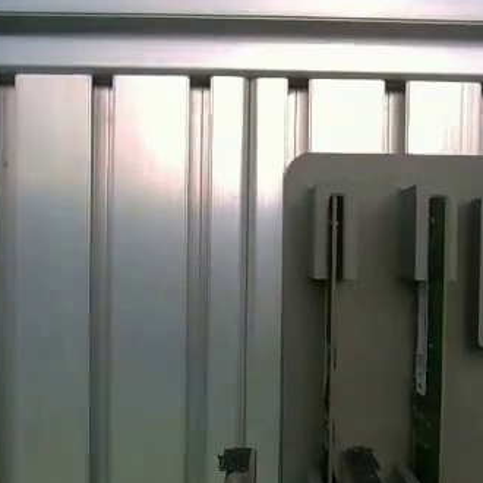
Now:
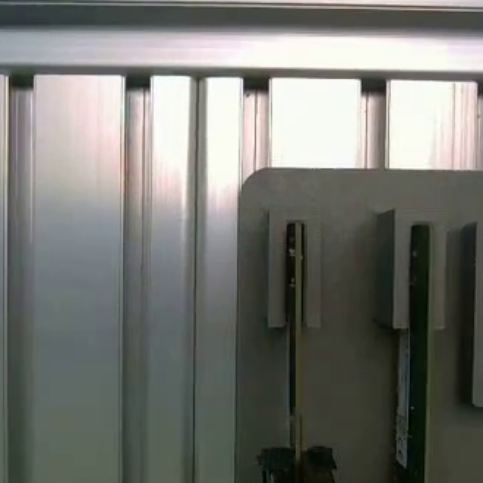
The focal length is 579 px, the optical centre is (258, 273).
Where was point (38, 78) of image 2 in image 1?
[117, 78]
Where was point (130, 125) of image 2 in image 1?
[193, 118]
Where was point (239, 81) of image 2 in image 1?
[284, 81]
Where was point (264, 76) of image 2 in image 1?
[304, 78]
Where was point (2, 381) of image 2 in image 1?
[86, 331]
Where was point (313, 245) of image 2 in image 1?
[351, 213]
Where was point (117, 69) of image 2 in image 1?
[183, 71]
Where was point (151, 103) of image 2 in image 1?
[211, 99]
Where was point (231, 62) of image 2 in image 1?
[279, 65]
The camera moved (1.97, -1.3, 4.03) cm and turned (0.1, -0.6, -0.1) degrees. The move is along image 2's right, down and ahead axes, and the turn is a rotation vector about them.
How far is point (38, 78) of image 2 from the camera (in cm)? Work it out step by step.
Same point in image 1: (117, 78)
Lens distortion: small
Without the rotation = (117, 78) rotated by (-0.1, 0.6, 0.1) degrees = (124, 79)
Shift in x = 124 - 38 = 86 px
Pixels from centre = 124 - 258 = -134 px
Depth = (focal length * move right - pixels from centre * move ahead) / shift = (579 * 1.97 - (-134) * 4.03) / 86 = (1140.63 - (-540.02)) / 86 = 1680.65 / 86 = 19.5 cm
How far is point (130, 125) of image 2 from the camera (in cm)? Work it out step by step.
Same point in image 1: (193, 118)
Lens distortion: small
Without the rotation = (193, 118) rotated by (-0.1, 0.6, 0.1) degrees = (199, 119)
Shift in x = 199 - 130 = 69 px
Pixels from centre = 199 - 258 = -59 px
Depth = (focal length * move right - pixels from centre * move ahead) / shift = (579 * 1.97 - (-59) * 4.03) / 69 = (1140.63 - (-237.77)) / 69 = 1378.4 / 69 = 20.0 cm
